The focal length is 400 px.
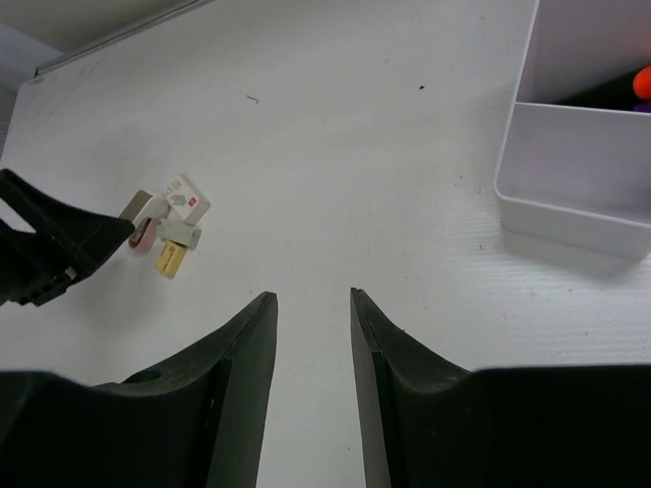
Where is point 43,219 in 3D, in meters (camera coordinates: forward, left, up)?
(0.305, 0.218, 0.021)

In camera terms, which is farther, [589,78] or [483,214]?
[483,214]

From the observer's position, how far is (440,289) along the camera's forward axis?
0.992 feet

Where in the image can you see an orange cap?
[641, 80]

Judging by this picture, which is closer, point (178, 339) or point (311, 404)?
point (311, 404)

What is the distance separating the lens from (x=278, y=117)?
41.1 cm

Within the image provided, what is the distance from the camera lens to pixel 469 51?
33.6 cm

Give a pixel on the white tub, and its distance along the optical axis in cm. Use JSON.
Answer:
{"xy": [570, 173], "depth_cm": 25.7}

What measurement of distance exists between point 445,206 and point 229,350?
259 millimetres

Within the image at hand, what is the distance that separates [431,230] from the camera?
0.315 m

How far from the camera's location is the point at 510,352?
10.73 inches

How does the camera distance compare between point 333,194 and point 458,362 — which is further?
point 333,194

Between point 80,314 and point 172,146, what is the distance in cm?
22.7

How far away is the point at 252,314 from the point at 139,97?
515 millimetres

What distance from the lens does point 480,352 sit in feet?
0.920

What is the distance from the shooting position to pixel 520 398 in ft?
0.104

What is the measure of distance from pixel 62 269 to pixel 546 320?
1.194 feet

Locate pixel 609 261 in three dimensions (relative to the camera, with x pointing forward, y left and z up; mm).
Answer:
(260, -185, -10)

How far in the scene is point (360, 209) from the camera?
13.65 inches
